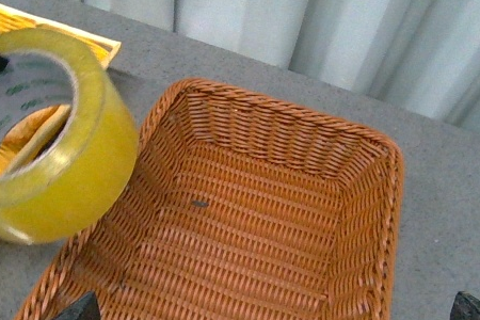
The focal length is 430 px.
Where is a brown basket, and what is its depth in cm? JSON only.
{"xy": [238, 266], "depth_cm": 37.6}
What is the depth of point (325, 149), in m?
0.44
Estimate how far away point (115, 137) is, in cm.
22.0
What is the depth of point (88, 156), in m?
0.20
